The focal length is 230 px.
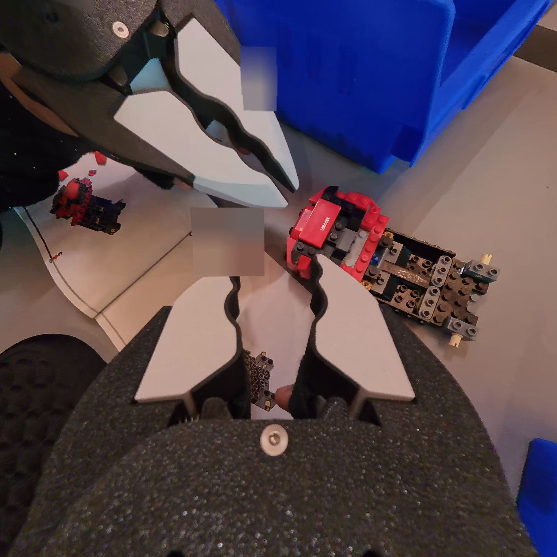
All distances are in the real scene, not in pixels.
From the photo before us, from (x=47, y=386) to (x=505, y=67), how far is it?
442mm

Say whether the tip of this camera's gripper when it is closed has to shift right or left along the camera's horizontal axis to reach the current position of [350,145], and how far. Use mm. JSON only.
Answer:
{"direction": "right", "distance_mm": 56}

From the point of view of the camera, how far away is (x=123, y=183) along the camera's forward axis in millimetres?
209

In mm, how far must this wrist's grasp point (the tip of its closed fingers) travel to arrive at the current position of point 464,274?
123

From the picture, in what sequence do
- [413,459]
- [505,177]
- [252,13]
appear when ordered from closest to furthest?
[413,459] → [252,13] → [505,177]

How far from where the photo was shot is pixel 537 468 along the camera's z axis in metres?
0.123

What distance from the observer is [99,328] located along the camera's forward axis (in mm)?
177

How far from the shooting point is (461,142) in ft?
0.634

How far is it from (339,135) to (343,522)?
8.11 inches

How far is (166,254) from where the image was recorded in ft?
0.612

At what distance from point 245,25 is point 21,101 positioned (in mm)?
138

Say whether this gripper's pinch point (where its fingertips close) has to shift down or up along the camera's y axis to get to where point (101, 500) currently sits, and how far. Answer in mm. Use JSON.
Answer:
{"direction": "down", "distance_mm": 49}

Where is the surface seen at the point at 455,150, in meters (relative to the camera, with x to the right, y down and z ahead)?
(0.145, -0.105, 0.192)

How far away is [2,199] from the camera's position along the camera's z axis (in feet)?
0.564

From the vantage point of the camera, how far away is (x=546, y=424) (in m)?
0.135

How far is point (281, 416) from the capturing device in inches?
5.82

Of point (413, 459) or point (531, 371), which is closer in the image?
point (413, 459)

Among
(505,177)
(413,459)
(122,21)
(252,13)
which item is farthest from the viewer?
(505,177)

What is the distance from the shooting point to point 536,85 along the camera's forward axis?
0.661ft

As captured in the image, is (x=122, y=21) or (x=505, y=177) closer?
(x=122, y=21)

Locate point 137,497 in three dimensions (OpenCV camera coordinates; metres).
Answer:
(-0.025, 0.039, 0.042)

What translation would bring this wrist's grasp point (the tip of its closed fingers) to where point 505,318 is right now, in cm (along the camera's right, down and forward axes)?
(15.0, 3.6, 1.0)

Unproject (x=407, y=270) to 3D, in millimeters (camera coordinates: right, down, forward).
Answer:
(88, -5, 159)

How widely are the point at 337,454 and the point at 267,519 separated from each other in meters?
0.017

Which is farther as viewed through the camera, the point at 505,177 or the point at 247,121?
the point at 505,177

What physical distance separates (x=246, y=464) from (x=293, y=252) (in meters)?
0.120

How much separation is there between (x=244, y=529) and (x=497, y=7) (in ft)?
1.213
